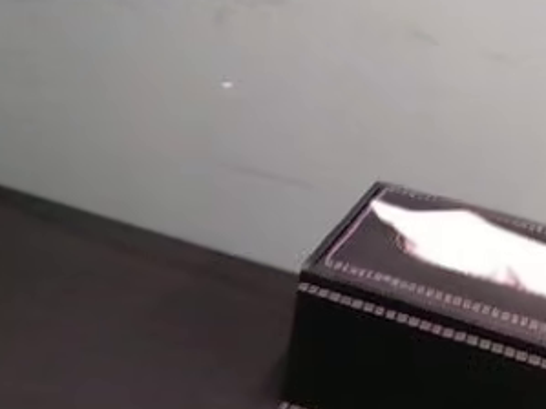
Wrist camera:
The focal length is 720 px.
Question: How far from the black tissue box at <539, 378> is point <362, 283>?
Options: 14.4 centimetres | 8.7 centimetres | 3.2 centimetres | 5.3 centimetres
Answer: 8.7 centimetres

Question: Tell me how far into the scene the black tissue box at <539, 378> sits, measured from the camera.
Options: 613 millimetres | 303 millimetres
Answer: 303 millimetres

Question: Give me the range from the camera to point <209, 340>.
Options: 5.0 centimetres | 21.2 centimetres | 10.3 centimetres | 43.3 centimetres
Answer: 43.3 centimetres

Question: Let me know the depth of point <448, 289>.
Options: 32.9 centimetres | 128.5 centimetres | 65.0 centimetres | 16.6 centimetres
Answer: 32.9 centimetres

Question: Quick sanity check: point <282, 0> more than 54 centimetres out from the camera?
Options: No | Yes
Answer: Yes

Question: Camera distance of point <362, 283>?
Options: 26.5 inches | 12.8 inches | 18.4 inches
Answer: 12.8 inches

